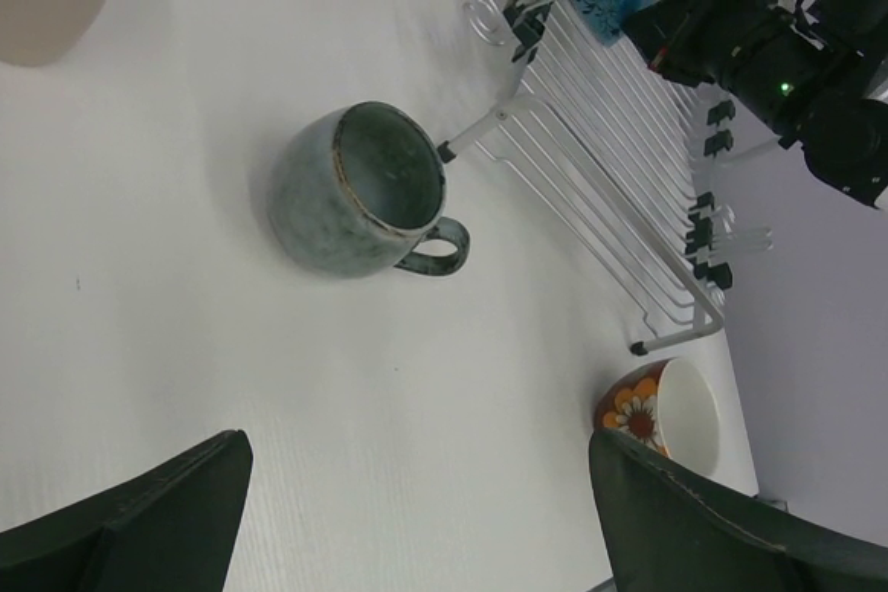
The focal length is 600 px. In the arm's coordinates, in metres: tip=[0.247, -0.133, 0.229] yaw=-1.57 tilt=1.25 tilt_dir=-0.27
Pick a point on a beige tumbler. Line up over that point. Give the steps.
Beige tumbler: at (20, 31)
Going straight down, the gripper lands at: (166, 491)
Error right in the picture ~ -0.102 m
Error up in the picture ~ 0.199 m
Picture right, in the arm's axes = (cos(yaw), sin(yaw)) = (cos(-1.57), sin(-1.57)) = (0.001, -1.000)
Picture up, in the arm's axes = (-sin(yaw), cos(yaw)) = (1.000, 0.001)
Move = error right * picture right + error up * picture up = -0.102 * (0.001, -1.000) + 0.199 * (1.000, 0.001) = (0.199, 0.102) m
Goal = tip + move = (0.247, -0.133) + (0.199, 0.102) = (0.446, -0.031) m
Length of the move = sqrt(0.199**2 + 0.102**2) = 0.224 m
Lined up to begin with (within 0.02 m)? 0.224 >= 0.02, so no
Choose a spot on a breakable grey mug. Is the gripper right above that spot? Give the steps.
Breakable grey mug: at (370, 164)
Going straight down, the gripper lands at: (166, 491)
Error right in the picture ~ 0.084 m
Error up in the picture ~ 0.202 m
Picture right, in the arm's axes = (cos(yaw), sin(yaw)) = (cos(-1.57), sin(-1.57)) = (0.001, -1.000)
Picture up, in the arm's axes = (-sin(yaw), cos(yaw)) = (1.000, 0.001)
Move = error right * picture right + error up * picture up = 0.084 * (0.001, -1.000) + 0.202 * (1.000, 0.001) = (0.202, -0.084) m
Goal = tip + move = (0.247, -0.133) + (0.202, -0.084) = (0.449, -0.217) m
Length of the move = sqrt(0.202**2 + (-0.084)**2) = 0.219 m
Lined up (within 0.02 m)? 0.219 >= 0.02, so no
